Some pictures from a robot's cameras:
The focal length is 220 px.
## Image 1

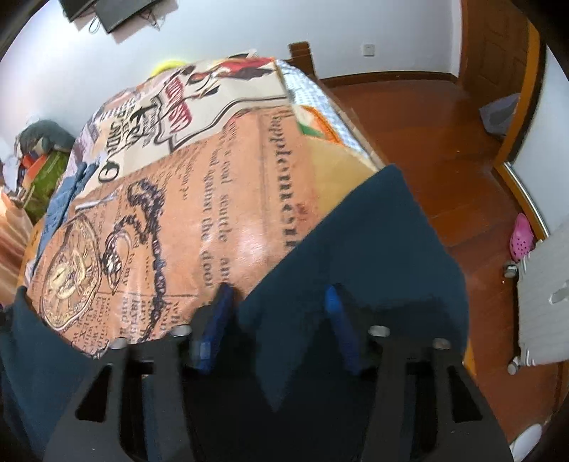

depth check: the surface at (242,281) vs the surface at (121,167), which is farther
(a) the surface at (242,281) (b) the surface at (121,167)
b
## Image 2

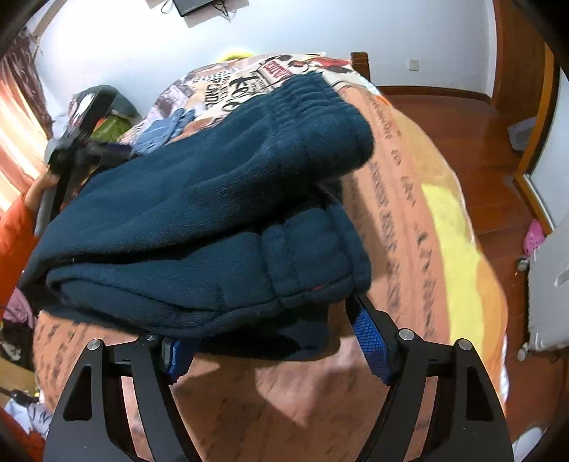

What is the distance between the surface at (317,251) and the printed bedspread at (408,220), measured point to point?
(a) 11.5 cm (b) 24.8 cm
a
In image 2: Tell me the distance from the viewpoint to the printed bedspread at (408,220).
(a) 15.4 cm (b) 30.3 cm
a
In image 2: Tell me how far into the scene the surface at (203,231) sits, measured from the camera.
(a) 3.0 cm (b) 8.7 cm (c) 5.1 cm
b
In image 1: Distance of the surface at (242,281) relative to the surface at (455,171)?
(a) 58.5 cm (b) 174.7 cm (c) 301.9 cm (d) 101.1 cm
d
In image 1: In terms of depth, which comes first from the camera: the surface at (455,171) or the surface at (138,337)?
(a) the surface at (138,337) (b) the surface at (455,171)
a
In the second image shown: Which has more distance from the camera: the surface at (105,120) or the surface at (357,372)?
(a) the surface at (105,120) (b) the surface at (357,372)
a
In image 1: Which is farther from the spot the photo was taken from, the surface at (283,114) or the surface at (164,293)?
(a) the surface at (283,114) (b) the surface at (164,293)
a
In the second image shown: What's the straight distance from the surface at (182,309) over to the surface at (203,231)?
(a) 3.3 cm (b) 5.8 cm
a
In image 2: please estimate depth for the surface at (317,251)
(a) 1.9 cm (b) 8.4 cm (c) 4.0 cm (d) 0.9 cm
b
